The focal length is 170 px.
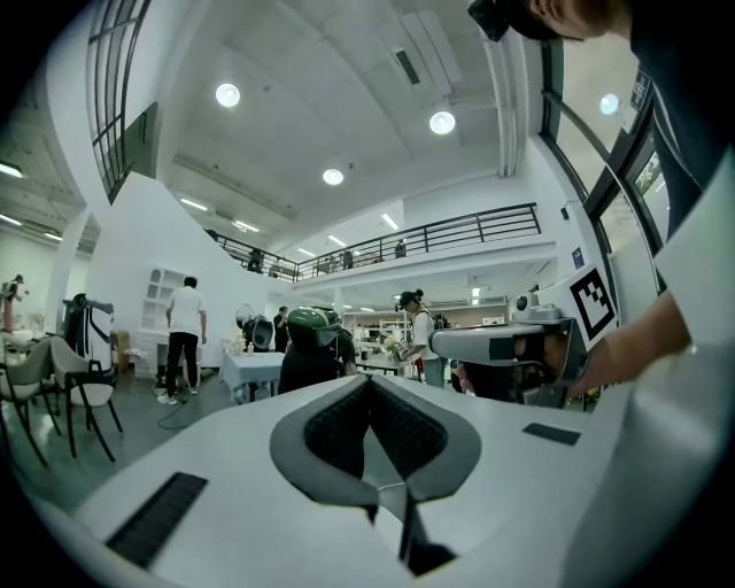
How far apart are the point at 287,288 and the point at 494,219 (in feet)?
29.19

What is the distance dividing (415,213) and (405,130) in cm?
307.1

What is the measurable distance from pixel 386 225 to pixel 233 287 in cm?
812.2

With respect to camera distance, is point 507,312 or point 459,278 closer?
point 459,278

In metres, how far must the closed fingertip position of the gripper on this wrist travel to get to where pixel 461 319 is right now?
12.14

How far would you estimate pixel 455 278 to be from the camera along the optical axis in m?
5.38

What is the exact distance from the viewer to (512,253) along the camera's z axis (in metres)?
3.80

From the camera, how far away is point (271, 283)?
7131mm

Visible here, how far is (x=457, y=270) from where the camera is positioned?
4.60 meters

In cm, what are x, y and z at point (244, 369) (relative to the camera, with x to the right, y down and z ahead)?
(-131.1, 83.9, 149.8)

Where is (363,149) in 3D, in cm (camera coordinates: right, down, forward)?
(-19.3, -534.5, 553.4)

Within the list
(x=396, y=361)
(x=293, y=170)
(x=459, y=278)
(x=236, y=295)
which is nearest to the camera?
(x=396, y=361)

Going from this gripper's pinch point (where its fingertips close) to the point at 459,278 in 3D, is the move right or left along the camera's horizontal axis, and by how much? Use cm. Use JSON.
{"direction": "right", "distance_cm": 304.7}

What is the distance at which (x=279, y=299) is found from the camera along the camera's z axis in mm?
8034

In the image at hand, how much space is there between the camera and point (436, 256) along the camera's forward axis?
477.1cm

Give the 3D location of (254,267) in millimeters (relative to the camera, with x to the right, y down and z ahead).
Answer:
(-5295, -1061, 7148)

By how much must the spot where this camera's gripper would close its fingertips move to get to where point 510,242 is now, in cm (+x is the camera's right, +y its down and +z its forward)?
(377.6, -130.8, 366.4)

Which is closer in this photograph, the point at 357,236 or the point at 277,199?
the point at 277,199

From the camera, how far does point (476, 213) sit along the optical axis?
477.6 centimetres

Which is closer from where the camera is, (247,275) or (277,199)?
(247,275)

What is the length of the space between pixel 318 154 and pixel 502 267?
7.58 m

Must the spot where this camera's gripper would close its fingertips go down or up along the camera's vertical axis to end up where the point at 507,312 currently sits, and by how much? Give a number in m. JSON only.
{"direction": "down", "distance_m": 1.388}

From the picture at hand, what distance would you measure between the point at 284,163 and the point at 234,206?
4.13 m

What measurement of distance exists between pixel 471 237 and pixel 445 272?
57.79 inches

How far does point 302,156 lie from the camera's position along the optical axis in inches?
219.33

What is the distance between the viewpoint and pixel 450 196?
5.53 metres

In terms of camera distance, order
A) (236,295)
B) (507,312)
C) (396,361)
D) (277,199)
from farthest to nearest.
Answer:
(507,312) > (277,199) > (236,295) > (396,361)
